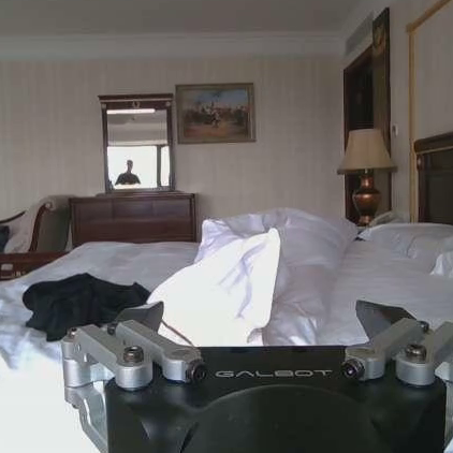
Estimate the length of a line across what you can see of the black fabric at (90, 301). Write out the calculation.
Physical size: about 30.0 cm
Opposite edges: (32, 314), (147, 290)
Apparent size = sqrt((147 - 32)^2 + (314 - 290)^2) = 117 px
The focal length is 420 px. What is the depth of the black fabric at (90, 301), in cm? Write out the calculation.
Depth = focal length * physical size / apparent size = 420 * 30.0 / 117 = 107.7 cm
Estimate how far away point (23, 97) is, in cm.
424.4
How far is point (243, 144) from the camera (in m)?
4.402
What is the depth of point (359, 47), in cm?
395.2
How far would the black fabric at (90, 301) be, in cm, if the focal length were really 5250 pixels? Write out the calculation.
Depth = focal length * physical size / apparent size = 5250 * 30.0 / 117 = 1346.2 cm
